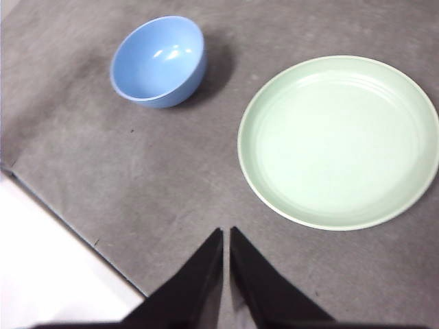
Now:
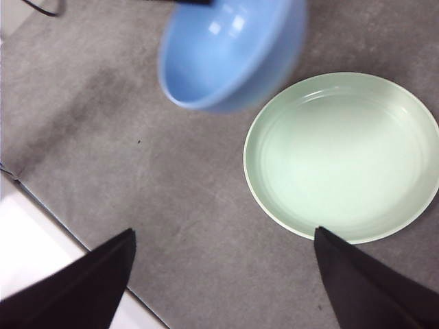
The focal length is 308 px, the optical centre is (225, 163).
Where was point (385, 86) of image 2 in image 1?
[380, 69]
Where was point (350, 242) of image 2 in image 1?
[345, 228]
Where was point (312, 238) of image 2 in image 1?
[308, 224]
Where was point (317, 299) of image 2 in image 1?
[314, 285]
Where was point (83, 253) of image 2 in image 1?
[79, 244]
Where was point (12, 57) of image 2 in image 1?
[1, 48]
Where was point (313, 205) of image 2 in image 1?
[309, 191]
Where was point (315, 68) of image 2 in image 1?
[309, 52]
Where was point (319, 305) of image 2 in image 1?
[316, 291]
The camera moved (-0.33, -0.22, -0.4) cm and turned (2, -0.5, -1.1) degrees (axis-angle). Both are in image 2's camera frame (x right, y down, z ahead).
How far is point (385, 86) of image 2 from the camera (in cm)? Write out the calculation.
Same point in image 1: (380, 69)
Lens distortion: small
Corrected for the turn = (380, 69) rotated by (-2, 0.5, 1.1) degrees = (384, 83)
Parallax in y = 83 - 86 = -3 px, too small to triangulate
Depth: about 34.5 cm
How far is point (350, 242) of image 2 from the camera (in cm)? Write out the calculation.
Same point in image 1: (345, 228)
Lens distortion: small
Corrected for the turn = (345, 228) rotated by (-2, 0.5, 1.1) degrees = (348, 242)
Parallax in x = 348 - 350 = -2 px, too small to triangulate
Depth: about 29.8 cm
